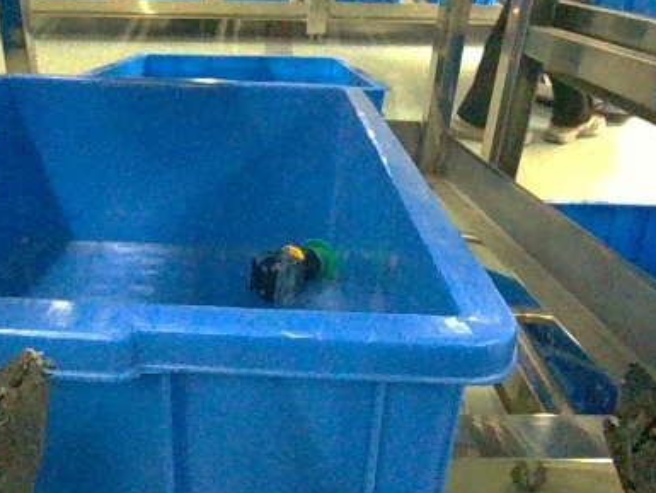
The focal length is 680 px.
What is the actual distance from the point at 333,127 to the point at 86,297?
274 mm

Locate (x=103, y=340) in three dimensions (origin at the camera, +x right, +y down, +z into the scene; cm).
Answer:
(-6.4, 2.7, 19.2)

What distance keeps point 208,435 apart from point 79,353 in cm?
5.3

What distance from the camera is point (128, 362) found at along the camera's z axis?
0.20 metres

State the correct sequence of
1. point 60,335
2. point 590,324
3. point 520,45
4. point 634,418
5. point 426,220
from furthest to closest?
point 520,45
point 590,324
point 426,220
point 60,335
point 634,418

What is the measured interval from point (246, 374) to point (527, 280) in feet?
1.85

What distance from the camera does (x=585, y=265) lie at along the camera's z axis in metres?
0.67

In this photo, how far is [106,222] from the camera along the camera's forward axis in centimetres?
67.2

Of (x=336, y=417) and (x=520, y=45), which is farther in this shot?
(x=520, y=45)

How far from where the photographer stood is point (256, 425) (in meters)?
0.22

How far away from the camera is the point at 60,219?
0.67 m

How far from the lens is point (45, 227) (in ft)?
2.19

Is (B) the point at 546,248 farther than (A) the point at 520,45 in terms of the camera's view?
No

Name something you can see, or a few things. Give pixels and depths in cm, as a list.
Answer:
- button [299,268]: 58.0 cm

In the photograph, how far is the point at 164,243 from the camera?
2.233 feet

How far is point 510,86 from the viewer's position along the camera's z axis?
1024 mm

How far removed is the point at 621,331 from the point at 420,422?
440mm

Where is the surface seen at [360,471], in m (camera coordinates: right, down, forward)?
(0.010, 0.075, 0.231)
